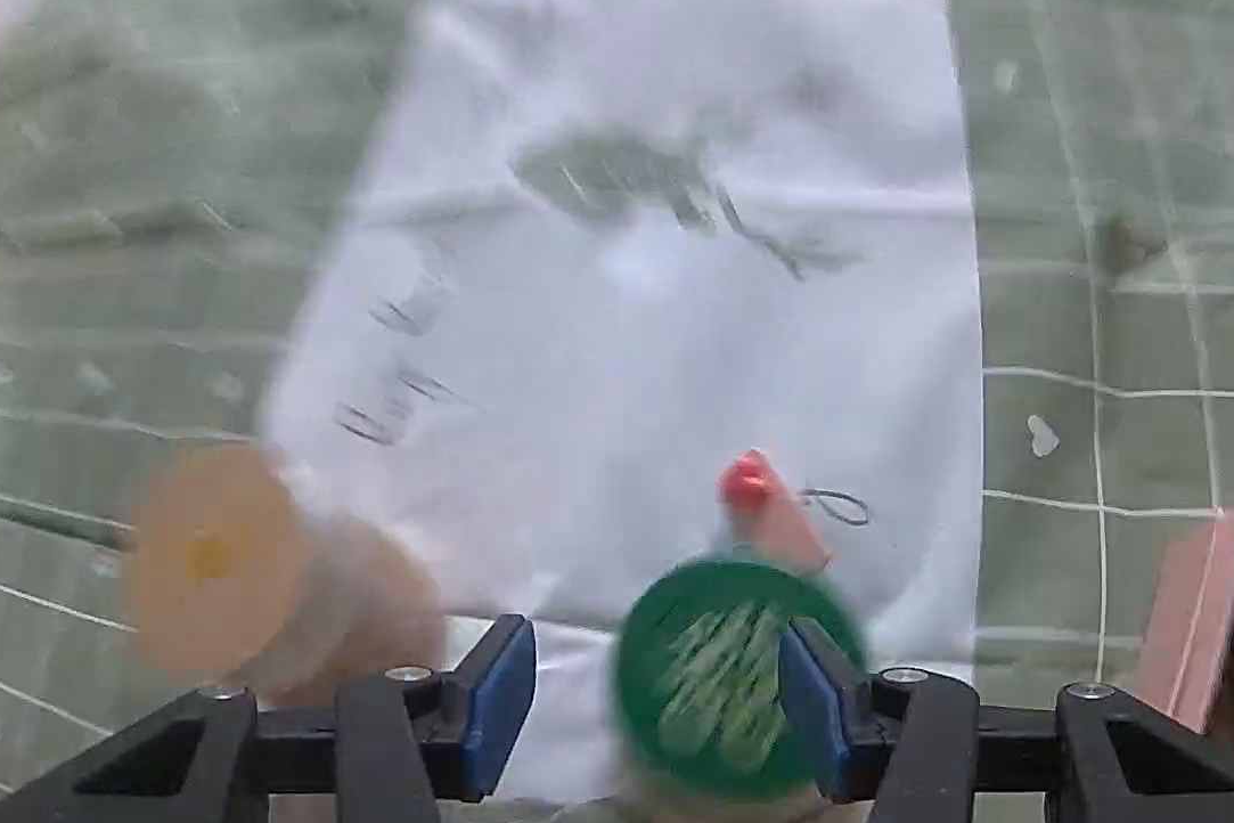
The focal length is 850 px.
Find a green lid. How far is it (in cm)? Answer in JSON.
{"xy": [701, 641], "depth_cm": 20.6}
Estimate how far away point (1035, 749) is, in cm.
8.1
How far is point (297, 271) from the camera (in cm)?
37.9
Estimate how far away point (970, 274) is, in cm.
31.8
